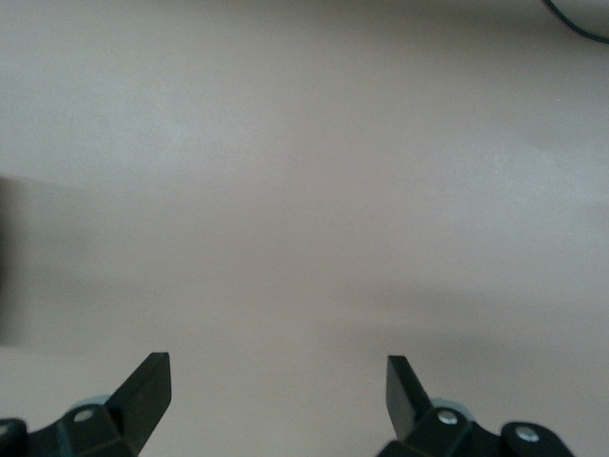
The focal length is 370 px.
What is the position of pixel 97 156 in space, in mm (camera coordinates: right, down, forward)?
(-300, -105, 524)

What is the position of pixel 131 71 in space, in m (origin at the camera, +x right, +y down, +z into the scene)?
(-0.245, -0.221, 0.511)

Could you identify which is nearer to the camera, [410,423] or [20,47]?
[410,423]

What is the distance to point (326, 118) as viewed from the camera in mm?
515

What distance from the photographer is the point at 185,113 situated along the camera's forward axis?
1.694ft

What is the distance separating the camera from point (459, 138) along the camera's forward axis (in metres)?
0.516

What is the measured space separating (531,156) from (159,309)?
0.582m

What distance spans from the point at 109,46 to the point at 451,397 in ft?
2.335

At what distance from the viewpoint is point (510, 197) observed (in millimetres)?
523

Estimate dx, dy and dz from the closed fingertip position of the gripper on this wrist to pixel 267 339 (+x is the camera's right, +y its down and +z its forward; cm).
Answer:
(-4.7, 10.3, 38.4)

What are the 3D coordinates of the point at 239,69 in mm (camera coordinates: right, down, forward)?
(-94, -224, 510)

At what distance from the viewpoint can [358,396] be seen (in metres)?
0.555

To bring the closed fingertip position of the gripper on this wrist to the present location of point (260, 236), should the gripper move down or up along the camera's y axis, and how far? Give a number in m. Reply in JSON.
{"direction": "up", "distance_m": 0.050}

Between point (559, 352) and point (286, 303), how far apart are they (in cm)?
41.5

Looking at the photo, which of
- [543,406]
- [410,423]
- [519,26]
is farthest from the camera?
[543,406]

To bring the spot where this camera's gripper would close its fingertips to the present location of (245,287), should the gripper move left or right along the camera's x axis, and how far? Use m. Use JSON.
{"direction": "left", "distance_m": 0.079}

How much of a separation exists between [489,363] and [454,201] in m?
0.250

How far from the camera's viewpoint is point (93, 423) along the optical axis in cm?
10.2

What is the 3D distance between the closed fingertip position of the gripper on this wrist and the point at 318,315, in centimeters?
38.7

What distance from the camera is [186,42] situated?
1.662 ft

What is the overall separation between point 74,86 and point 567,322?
0.791 meters

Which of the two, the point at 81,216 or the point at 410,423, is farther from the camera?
the point at 81,216

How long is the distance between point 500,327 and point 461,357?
0.071m

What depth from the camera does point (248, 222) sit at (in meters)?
0.531

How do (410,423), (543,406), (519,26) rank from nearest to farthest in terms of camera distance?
(410,423) → (519,26) → (543,406)

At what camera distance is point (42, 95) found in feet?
1.693
